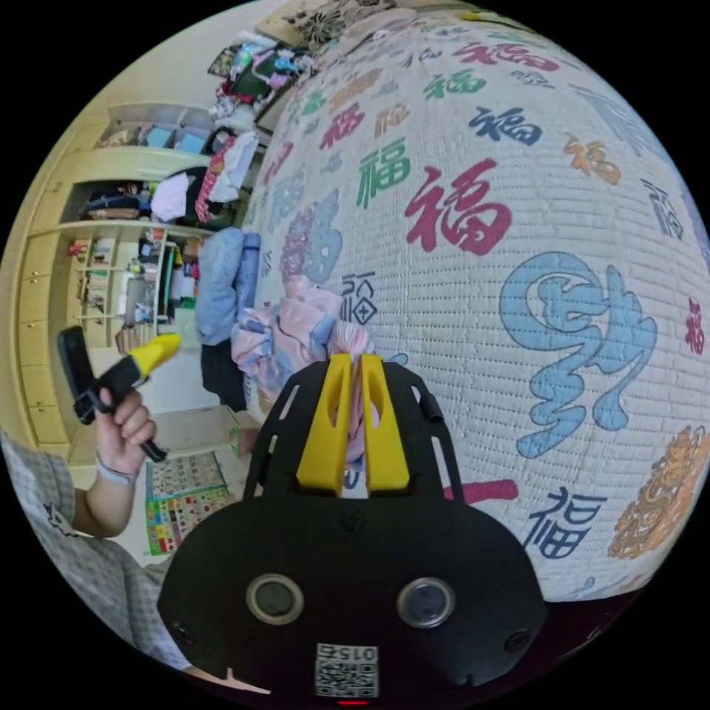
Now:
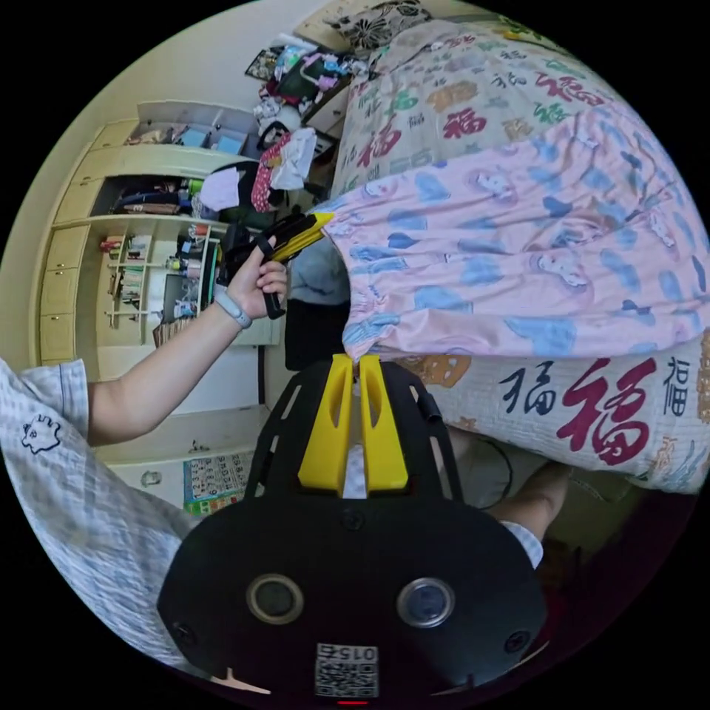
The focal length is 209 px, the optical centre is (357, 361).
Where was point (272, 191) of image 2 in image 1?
[209, 202]
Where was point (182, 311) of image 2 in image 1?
[142, 315]
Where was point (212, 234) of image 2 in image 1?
[169, 238]
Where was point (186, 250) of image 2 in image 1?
[146, 253]
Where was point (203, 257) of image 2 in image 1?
[159, 261]
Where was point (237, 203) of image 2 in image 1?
[183, 212]
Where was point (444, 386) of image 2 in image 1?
hidden
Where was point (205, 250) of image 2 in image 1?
[161, 254]
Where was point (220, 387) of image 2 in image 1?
[181, 388]
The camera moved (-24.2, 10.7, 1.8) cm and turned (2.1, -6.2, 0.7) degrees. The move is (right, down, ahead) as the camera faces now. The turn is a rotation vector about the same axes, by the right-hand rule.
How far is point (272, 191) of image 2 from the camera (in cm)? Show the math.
Match in image 1: (209, 202)
Lens distortion: too large to triangulate
Depth ≈ 83.2 cm
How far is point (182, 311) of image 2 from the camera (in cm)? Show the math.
Match in image 1: (142, 315)
Lens distortion: too large to triangulate
Depth ≈ 145.8 cm
